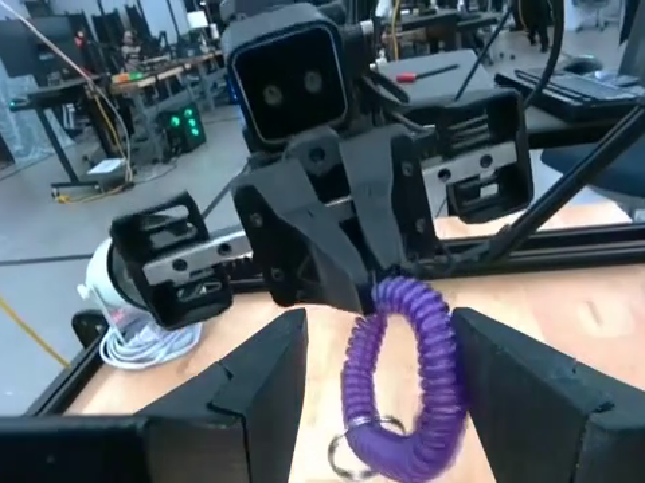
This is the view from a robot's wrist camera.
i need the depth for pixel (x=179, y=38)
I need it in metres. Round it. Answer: 5.21 metres
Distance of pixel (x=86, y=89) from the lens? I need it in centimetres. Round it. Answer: 399 centimetres
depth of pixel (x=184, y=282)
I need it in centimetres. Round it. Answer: 20 centimetres
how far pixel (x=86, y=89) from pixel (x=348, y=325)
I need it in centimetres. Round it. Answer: 433 centimetres
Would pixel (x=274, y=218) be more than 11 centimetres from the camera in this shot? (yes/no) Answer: yes
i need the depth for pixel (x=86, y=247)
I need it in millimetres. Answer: 3090 millimetres
